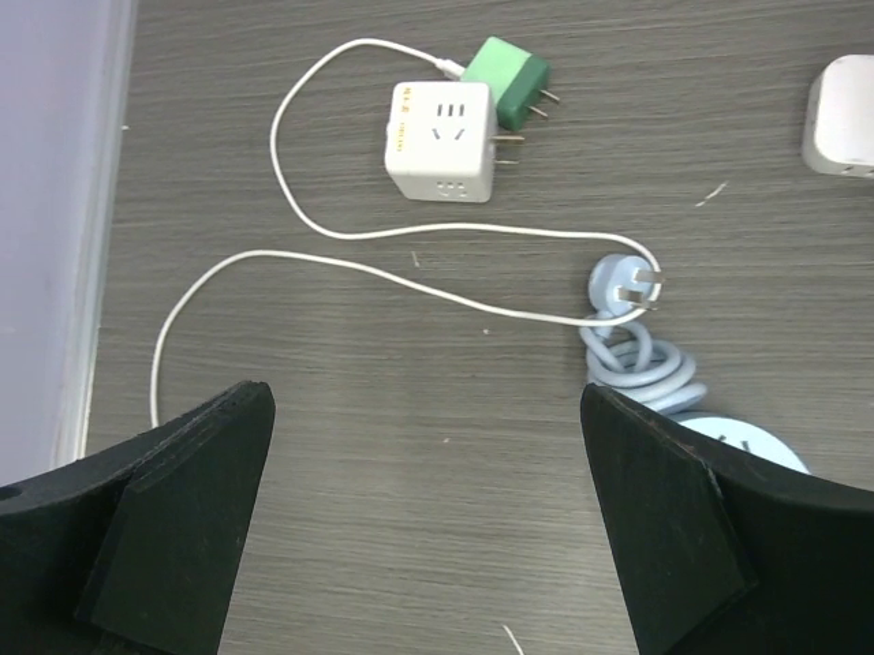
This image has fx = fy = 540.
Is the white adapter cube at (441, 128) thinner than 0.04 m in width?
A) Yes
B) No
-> B
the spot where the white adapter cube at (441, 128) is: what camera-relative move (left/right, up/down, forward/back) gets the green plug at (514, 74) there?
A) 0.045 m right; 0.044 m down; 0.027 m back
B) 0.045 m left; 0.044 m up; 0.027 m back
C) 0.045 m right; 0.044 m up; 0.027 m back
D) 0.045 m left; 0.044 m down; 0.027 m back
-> D
